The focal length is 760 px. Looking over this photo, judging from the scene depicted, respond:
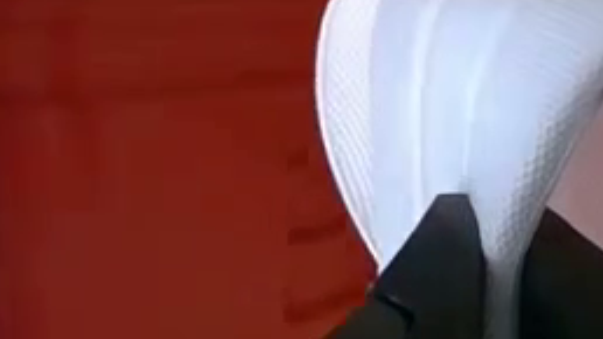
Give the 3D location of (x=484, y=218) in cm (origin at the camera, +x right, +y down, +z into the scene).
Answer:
(2.2, 0.6, 9.1)

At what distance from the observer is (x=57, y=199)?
0.811 feet

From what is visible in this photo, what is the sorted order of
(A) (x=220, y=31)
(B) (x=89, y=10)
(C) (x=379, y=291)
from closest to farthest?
(C) (x=379, y=291), (B) (x=89, y=10), (A) (x=220, y=31)

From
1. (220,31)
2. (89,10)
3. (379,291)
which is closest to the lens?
(379,291)

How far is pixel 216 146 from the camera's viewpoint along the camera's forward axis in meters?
0.29

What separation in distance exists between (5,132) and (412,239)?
17.7 centimetres

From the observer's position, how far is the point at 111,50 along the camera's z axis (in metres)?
0.25

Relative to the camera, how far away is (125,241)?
26.5 cm

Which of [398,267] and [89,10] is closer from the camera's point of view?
[398,267]

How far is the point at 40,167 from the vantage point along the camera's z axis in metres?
0.24

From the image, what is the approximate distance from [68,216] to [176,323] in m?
0.06

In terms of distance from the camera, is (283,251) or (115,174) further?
(283,251)

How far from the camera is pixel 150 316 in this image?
276 millimetres

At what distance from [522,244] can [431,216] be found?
14 mm

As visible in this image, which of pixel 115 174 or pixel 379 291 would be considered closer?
pixel 379 291

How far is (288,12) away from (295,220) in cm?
8.5

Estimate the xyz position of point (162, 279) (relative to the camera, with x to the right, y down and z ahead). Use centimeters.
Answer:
(-4.8, 3.8, 27.8)

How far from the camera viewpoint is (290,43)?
303 millimetres

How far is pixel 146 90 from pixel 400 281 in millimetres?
201

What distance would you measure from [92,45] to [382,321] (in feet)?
0.66

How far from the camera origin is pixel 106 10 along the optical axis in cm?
25.0

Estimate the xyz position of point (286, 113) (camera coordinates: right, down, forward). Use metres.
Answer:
(-0.005, -0.023, 0.306)

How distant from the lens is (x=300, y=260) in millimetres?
322
